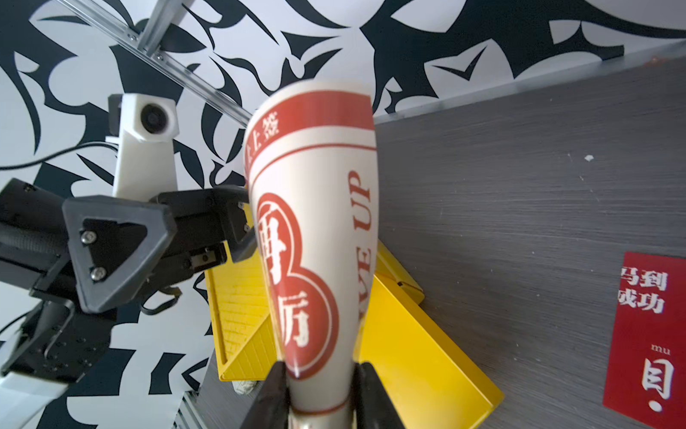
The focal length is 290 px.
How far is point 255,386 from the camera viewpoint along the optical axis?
1.962 ft

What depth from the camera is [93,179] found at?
2.008 ft

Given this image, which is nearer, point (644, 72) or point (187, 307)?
point (644, 72)

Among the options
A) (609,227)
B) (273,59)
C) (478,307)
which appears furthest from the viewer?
(273,59)

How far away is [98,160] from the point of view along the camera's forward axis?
0.62 metres

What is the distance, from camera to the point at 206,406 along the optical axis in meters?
0.70

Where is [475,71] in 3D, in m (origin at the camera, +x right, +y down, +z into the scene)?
(0.211, -0.214, 0.472)

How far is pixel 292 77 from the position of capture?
617 mm

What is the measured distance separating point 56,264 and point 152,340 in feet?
2.03

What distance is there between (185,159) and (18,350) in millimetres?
573

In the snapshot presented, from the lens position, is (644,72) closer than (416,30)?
Yes

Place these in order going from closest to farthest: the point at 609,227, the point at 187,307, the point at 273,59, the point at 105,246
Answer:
the point at 105,246
the point at 609,227
the point at 273,59
the point at 187,307

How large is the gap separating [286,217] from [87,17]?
0.81 meters

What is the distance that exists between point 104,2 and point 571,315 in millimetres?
912

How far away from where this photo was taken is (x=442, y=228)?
0.45 m

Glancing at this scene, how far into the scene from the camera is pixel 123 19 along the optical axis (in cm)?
58.8

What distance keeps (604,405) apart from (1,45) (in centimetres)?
101.9

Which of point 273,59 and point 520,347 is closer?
point 520,347

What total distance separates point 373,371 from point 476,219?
0.38 metres

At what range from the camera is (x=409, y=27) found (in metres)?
0.44

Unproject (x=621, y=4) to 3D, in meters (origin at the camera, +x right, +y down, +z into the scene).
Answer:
(0.307, -0.216, 0.333)

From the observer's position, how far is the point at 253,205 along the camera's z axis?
9.1 cm

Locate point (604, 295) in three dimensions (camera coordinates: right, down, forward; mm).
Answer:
(264, 76, 307)
